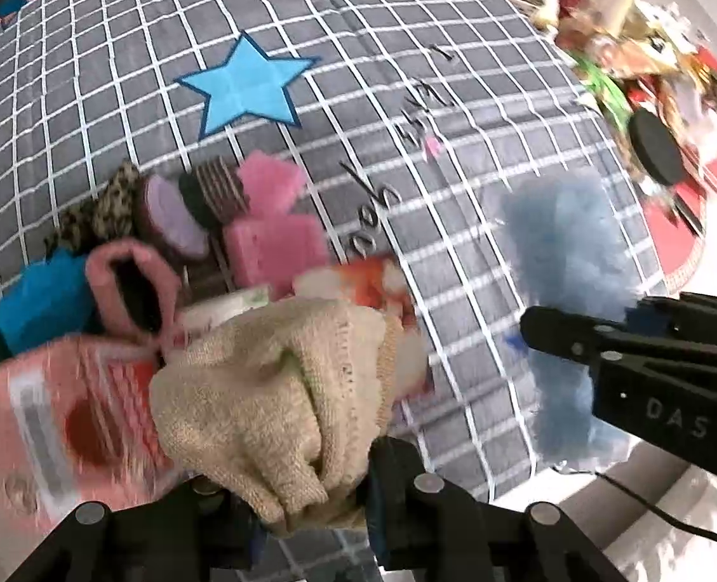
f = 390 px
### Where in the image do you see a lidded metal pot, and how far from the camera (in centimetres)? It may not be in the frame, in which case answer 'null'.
null

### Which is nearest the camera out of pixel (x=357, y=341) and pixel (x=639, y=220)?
Pixel (x=357, y=341)

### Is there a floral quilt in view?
No

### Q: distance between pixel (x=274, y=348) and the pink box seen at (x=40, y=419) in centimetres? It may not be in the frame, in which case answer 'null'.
11.7 centimeters

